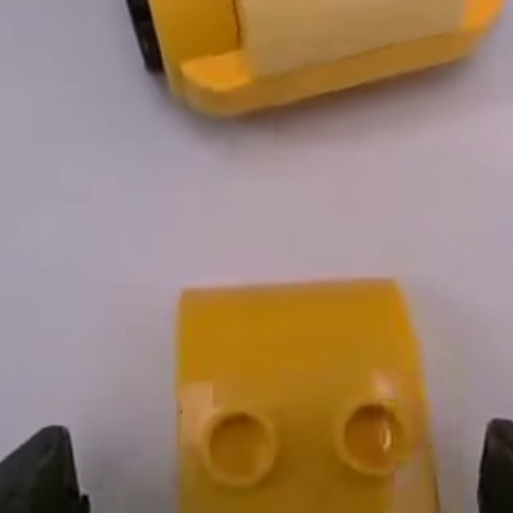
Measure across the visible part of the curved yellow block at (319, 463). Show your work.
Physical span ≈ 2.9 cm
Edges: (178, 468), (433, 459)
Span in the image = √((433 − 178)² + (468 − 459)²) = 255 px
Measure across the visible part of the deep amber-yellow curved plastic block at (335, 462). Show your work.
Physical span ≈ 2.9 cm
Edges: (179, 468), (433, 459)
Span in the image = √((433 − 179)² + (468 − 459)²) = 254 px
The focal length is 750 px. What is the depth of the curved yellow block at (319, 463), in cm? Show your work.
Distance from the camera = focal length × physical span ÷ span in the image = 750 × 2.9 ÷ 255 = 8.5 cm
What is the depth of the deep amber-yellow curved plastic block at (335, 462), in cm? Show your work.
Distance from the camera = focal length × physical span ÷ span in the image = 750 × 2.9 ÷ 254 = 8.6 cm
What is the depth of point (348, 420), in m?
0.084
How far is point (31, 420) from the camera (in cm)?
11.1
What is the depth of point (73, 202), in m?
0.123
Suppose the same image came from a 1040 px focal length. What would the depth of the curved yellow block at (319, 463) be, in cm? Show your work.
Distance from the camera = focal length × physical span ÷ span in the image = 1040 × 2.9 ÷ 255 = 11.8 cm
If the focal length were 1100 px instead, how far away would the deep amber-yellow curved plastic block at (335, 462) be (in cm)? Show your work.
Distance from the camera = focal length × physical span ÷ span in the image = 1100 × 2.9 ÷ 254 = 12.6 cm
